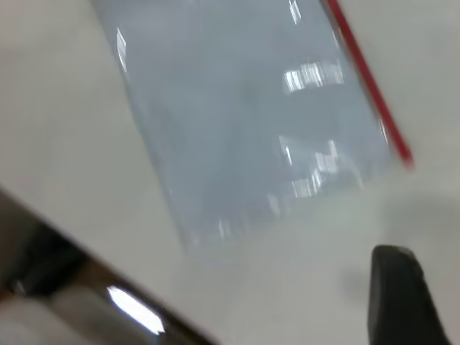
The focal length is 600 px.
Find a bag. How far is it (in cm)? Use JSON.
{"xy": [237, 79], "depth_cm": 57.0}
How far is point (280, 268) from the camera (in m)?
0.53
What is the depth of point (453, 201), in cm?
51.8
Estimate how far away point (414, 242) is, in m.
0.52
